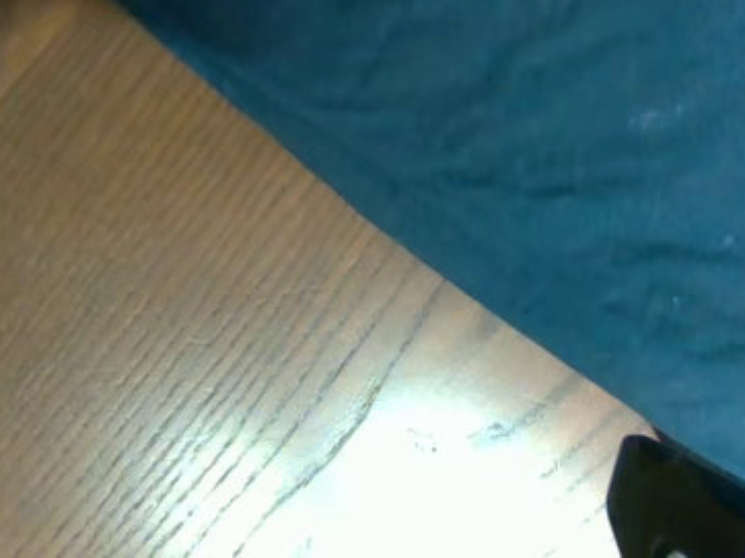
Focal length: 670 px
**Question:** how far up or down should you move the gripper, in its own frame, to line up on the dark blue garment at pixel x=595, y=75? Use a full sentence.
**Answer:** The TCP, moving up or down in the tool frame to center on the dark blue garment, needs to go 34 mm up.

**Question:** I need the approach-axis distance from the fingertips to the dark blue garment. Use a full sentence.
**Answer:** For the fingertips to be even with the dark blue garment, the arm must advance 143 mm.

**Question:** am i left of the dark blue garment
**Answer:** yep

